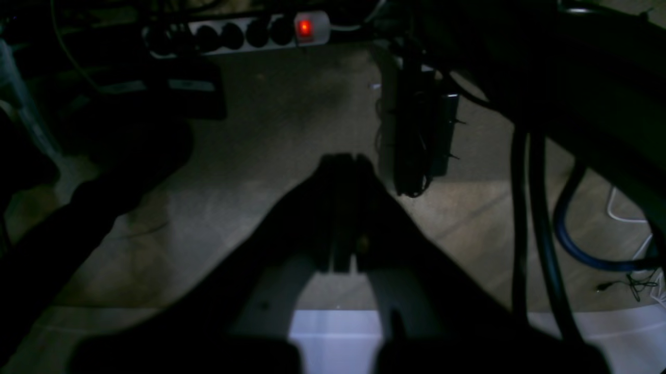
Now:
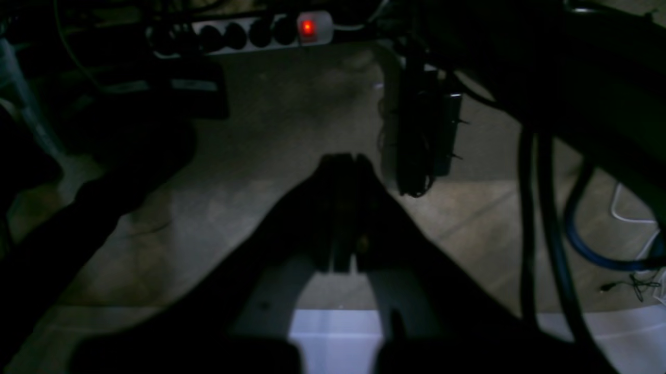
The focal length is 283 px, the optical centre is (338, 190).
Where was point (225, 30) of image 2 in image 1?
[221, 30]
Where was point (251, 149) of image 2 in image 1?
[248, 150]
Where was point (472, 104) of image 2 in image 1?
[468, 105]
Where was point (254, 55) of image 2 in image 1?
[251, 55]
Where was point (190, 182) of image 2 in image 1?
[187, 182]
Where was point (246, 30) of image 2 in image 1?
[243, 30]
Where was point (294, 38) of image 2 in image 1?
[291, 38]
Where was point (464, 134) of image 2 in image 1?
[462, 134]
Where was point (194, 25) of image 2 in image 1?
[191, 25]
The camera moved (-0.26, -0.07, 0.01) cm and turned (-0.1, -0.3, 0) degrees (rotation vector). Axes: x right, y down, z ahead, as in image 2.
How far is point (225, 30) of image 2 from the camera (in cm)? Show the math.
Same point in image 1: (221, 30)
Lens distortion: small
Corrected for the turn = (221, 30) rotated by (0.1, 0.3, 0) degrees = (223, 30)
Shift in x = 223 - 225 = -2 px, too small to triangulate
Depth ≈ 44.6 cm
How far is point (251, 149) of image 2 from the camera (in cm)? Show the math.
Same point in image 1: (248, 150)
Lens distortion: small
Corrected for the turn = (248, 150) rotated by (0.1, 0.3, 0) degrees = (250, 150)
Shift in x = 250 - 251 = -1 px, too small to triangulate
Depth ≈ 69.5 cm
